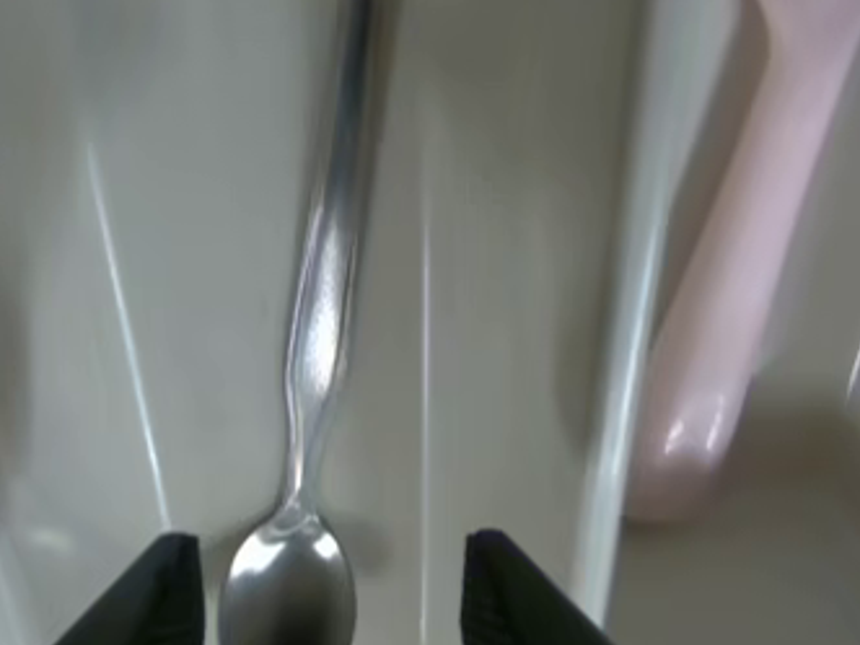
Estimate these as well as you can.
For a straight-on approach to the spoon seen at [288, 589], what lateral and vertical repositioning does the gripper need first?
0.9 cm left, 5.5 cm down
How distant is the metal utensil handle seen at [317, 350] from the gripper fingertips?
around 5.5 cm
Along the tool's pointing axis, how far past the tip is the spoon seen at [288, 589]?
around 5.0 cm
